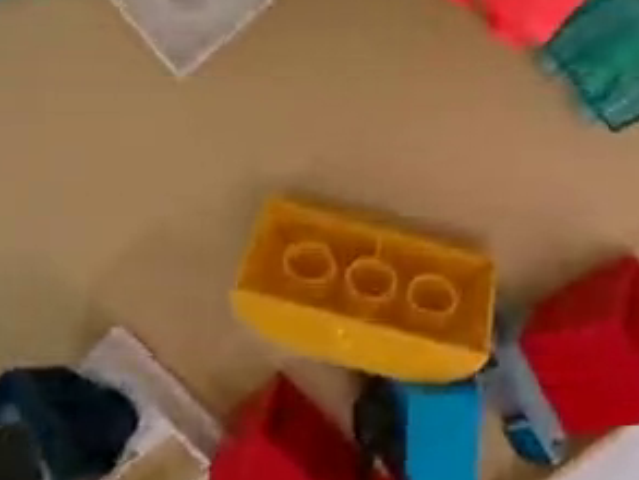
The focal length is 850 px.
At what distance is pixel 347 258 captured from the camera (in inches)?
9.05

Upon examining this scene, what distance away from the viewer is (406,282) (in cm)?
22.7

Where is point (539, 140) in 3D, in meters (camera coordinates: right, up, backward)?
(0.060, 0.027, -0.225)

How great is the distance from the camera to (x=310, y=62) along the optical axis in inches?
8.94

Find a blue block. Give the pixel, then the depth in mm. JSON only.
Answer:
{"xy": [441, 444], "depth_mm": 221}

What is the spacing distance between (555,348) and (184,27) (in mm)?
125

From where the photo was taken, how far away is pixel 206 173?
241 mm

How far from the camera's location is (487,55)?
0.722 feet

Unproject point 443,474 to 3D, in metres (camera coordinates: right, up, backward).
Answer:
(0.033, -0.061, -0.225)

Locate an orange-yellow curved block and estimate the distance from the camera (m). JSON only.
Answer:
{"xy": [367, 289], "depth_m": 0.225}

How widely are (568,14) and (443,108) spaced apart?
0.167 ft

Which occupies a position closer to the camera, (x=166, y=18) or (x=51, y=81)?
(x=166, y=18)

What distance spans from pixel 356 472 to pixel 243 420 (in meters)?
0.035

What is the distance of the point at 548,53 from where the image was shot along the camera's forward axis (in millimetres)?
205

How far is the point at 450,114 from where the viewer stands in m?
0.227

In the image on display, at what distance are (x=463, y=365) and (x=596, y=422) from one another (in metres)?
0.044

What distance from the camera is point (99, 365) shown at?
254 mm

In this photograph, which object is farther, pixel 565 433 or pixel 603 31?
pixel 565 433

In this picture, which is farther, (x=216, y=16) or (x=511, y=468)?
(x=511, y=468)
